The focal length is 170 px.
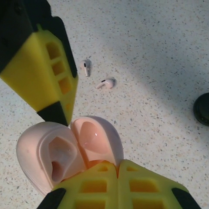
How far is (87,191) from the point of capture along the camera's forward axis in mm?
71

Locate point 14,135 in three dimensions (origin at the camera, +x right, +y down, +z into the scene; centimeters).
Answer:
(-16.2, 5.7, 31.7)

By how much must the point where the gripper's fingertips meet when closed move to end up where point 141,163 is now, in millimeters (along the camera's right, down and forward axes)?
(47, 50, 152)

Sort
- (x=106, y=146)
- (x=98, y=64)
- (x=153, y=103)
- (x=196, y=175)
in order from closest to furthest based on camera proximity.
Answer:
(x=106, y=146), (x=196, y=175), (x=153, y=103), (x=98, y=64)

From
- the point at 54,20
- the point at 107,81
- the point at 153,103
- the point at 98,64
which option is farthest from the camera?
the point at 98,64

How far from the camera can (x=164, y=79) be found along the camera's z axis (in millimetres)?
272

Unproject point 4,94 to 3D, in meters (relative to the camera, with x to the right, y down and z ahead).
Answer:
(-0.200, -0.020, 0.354)

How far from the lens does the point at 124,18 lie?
33.1 cm

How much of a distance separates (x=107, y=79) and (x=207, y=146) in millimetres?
181

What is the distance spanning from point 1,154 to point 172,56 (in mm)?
343

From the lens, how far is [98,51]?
32.4 centimetres

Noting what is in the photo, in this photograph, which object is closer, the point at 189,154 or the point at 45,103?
the point at 45,103

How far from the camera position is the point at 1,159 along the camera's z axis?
0.31 m

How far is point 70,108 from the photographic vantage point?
119 millimetres

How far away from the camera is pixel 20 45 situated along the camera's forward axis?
0.10 m

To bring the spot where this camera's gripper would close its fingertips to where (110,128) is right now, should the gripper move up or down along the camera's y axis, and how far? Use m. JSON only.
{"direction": "up", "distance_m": 0.024}

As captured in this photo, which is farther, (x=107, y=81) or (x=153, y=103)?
(x=107, y=81)

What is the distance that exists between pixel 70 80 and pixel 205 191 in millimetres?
223

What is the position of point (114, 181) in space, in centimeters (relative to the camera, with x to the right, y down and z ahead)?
(0.4, 3.1, 6.7)

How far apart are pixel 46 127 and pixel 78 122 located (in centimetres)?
1.5

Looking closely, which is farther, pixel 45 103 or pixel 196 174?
pixel 196 174

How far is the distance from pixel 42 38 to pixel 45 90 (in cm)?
3.0

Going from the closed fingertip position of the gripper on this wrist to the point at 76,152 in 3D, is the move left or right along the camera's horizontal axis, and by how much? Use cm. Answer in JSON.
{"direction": "left", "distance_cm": 2.2}

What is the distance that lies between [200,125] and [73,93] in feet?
0.66

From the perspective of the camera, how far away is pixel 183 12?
0.30 metres

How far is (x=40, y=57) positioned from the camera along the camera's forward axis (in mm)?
99

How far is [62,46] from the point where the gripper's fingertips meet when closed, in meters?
0.09
